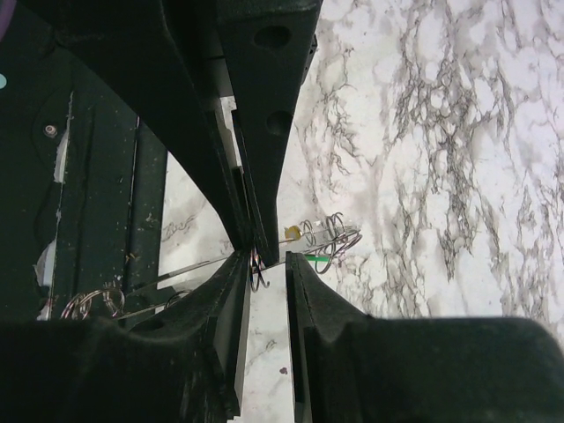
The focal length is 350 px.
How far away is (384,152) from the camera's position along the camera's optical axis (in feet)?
1.50

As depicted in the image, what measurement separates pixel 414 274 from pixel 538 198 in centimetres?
27.7

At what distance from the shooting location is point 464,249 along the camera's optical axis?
0.49 meters

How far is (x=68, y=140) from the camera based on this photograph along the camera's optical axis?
1.093 ft

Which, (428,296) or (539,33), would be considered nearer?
(428,296)

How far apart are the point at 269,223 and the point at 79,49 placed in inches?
3.42

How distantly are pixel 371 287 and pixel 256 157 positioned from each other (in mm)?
355

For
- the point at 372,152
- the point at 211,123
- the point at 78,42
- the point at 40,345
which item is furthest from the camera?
the point at 372,152

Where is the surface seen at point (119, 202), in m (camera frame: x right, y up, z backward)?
(-0.167, 0.012, -0.346)

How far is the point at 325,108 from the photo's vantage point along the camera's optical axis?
43.3 cm

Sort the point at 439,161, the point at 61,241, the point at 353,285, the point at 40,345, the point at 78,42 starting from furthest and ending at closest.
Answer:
the point at 439,161, the point at 353,285, the point at 61,241, the point at 78,42, the point at 40,345

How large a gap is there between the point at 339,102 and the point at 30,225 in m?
0.36

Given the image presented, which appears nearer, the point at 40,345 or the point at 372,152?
the point at 40,345

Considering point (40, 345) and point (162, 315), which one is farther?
point (162, 315)

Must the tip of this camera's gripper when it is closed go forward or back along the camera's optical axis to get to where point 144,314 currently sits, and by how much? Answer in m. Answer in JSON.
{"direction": "forward", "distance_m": 0.194}

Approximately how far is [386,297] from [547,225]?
12.96 inches

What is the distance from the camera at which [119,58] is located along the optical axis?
2.89 inches

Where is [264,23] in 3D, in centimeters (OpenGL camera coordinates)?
(-0.4, 3.9, -7.0)

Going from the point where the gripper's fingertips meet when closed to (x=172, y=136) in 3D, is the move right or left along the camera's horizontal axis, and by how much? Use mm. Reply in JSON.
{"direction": "left", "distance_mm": 27}

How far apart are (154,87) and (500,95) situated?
0.61 meters

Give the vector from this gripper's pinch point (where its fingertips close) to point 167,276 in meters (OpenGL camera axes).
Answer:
(-0.114, -0.044, -0.205)

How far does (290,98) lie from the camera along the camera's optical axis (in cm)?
9.6

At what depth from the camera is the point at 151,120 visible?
0.10m

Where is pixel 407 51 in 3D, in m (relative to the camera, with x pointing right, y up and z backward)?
(0.175, 0.231, -0.488)

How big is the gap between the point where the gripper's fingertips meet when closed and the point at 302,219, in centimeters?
26.1

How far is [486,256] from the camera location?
1.639 ft

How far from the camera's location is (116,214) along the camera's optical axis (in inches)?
13.55
